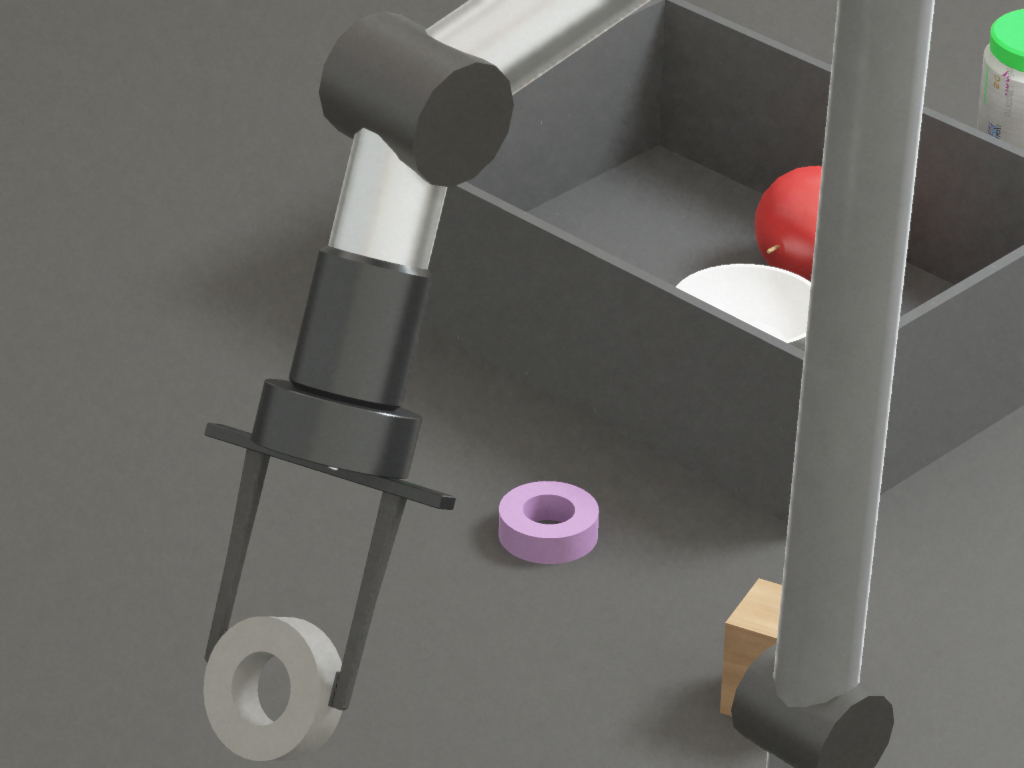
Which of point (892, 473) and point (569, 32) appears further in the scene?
point (892, 473)

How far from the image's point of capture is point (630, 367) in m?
2.313

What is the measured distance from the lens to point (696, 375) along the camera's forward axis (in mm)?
2271

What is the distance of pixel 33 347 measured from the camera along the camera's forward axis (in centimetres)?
241.8

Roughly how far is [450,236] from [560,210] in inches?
7.87

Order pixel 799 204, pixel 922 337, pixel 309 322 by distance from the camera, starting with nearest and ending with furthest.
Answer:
1. pixel 309 322
2. pixel 922 337
3. pixel 799 204

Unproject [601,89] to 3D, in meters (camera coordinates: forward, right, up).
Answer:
(2.579, 0.063, 0.206)

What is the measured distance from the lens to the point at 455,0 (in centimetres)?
284.8

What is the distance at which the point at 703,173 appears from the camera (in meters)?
2.621

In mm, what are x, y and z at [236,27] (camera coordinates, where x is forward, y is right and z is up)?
(2804, -209, 271)

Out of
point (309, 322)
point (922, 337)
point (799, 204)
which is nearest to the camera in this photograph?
point (309, 322)

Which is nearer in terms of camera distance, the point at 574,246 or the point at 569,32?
the point at 569,32

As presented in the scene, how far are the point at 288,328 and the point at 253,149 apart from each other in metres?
0.244

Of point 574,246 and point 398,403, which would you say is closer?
point 398,403

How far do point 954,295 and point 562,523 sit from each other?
11.03 inches

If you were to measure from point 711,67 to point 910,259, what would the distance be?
0.661 feet

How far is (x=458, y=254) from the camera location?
2.391 meters

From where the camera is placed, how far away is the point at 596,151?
260.3cm

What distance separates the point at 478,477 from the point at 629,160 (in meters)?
0.413

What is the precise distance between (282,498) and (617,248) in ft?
1.216

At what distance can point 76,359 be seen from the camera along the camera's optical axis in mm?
2407

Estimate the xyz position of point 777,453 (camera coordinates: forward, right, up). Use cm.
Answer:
(224.6, 16.2, -4.2)

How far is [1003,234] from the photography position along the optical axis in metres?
2.449
